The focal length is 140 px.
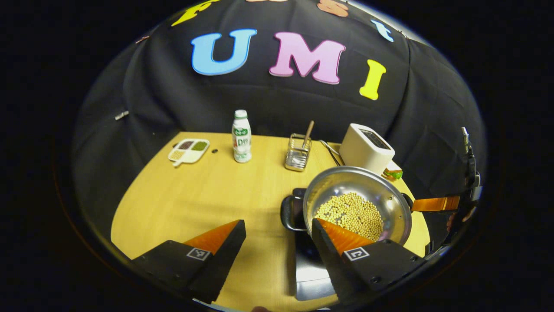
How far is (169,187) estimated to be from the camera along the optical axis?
34.0 cm

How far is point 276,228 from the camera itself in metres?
0.29

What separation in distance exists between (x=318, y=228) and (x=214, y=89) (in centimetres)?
70.1

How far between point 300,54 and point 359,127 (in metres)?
0.44

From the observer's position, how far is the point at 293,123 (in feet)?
2.23

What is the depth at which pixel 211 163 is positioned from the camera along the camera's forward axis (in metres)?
0.47

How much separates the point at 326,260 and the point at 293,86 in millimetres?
663

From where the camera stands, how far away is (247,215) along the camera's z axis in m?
0.32

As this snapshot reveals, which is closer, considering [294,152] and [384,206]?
[384,206]

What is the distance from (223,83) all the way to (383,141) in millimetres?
733

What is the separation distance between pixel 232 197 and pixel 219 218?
83 millimetres

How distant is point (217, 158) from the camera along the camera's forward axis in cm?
49.6

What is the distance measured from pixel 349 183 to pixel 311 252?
8.45 inches

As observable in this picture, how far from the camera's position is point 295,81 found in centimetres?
54.4

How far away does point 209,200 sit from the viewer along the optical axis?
337 millimetres

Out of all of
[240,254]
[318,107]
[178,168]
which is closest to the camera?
[240,254]

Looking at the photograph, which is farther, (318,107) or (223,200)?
(318,107)

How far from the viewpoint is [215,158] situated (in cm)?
49.7

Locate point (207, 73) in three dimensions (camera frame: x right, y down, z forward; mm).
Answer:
(-325, -438, 480)

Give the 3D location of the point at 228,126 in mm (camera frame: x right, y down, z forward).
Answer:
(-252, -176, 677)

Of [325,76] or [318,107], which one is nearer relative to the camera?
[325,76]

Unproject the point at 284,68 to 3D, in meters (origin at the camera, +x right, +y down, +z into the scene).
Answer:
(0.032, -0.439, 0.500)

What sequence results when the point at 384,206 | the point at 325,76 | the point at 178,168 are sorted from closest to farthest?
the point at 384,206, the point at 178,168, the point at 325,76
